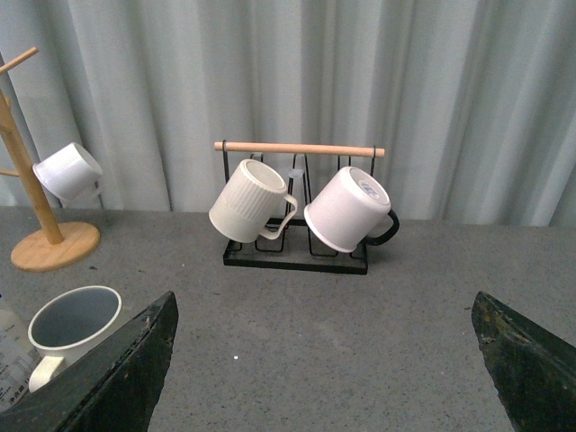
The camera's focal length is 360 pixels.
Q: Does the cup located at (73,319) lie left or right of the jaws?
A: left
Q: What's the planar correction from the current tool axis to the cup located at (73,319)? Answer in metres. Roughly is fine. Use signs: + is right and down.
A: (-0.24, 0.21)
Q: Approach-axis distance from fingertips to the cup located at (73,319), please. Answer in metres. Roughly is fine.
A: 0.20
